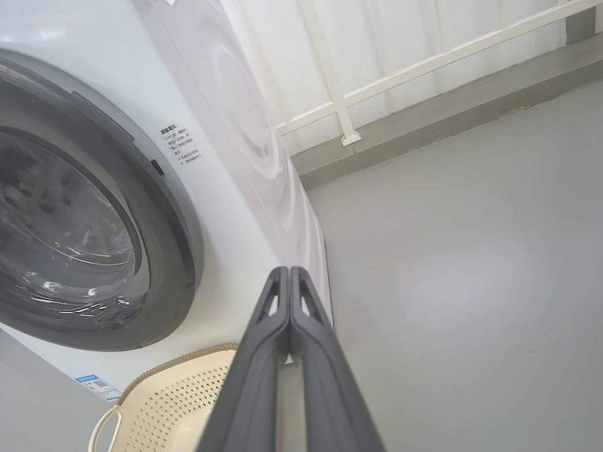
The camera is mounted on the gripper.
Which one is less deep in the scene, the spot at (x=443, y=245) or the spot at (x=491, y=29)?
=> The spot at (x=443, y=245) is nearer the lens.
distance camera the white railing located at (x=431, y=63)
=> Estimated at 46.7 in.
Depth of the spot at (x=564, y=46) from the viewer?
=> I'd say 48.5 in.
Camera distance of the spot at (x=419, y=398)?
=> About 19.2 in.
Between the spot at (x=250, y=34) and the spot at (x=499, y=312), which is nearer the lens?
=> Pretty sure it's the spot at (x=499, y=312).
For this image, determine the depth of the spot at (x=185, y=120).
=> Close to 13.8 in.
I need the actual distance from the spot at (x=564, y=46) to the white railing located at (x=431, y=63), not the on-screen one.
=> Approximately 21.0 in.
